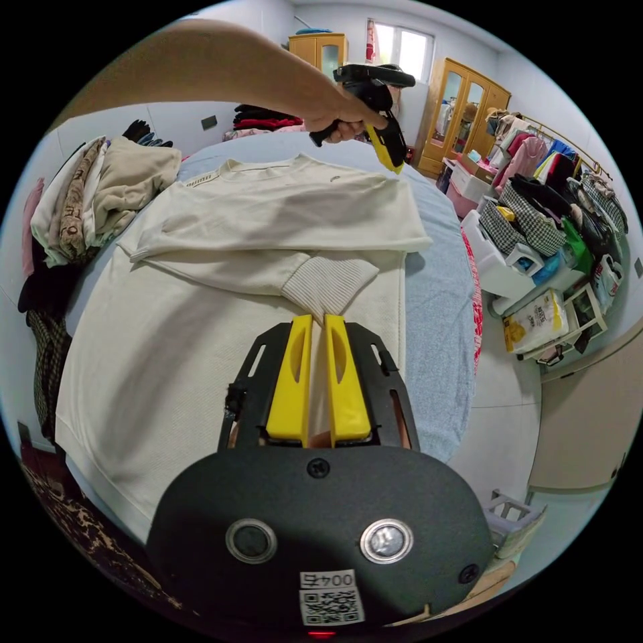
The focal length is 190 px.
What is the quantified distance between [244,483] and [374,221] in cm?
30.0

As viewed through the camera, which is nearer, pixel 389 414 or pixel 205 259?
pixel 389 414

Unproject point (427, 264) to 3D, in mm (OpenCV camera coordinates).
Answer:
(141, -81, 218)

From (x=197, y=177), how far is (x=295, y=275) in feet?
1.67

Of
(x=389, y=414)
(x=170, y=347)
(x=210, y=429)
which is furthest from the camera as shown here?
(x=170, y=347)

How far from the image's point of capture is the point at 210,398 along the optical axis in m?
0.15

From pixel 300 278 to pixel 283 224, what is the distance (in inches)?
4.33

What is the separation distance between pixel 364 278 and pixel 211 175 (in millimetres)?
507

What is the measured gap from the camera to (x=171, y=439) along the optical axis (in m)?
0.13

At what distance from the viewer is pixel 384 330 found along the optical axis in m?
0.18

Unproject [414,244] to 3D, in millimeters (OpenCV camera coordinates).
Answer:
(116, -102, 204)

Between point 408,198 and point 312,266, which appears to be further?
point 408,198

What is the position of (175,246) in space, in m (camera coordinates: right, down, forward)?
(-0.230, -0.125, 0.225)

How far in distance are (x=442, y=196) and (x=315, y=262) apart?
0.37 meters

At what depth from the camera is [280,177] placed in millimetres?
316

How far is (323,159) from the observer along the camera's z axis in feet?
1.21

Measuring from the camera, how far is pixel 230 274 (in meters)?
0.20

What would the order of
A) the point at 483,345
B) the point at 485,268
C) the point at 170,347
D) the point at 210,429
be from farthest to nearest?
the point at 483,345 → the point at 485,268 → the point at 170,347 → the point at 210,429

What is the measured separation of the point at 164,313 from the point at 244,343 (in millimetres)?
130

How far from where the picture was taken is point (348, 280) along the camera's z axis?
19.1cm

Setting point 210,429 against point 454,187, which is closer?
point 210,429

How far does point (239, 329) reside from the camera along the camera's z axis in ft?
0.59

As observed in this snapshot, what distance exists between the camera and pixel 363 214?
9.88 inches
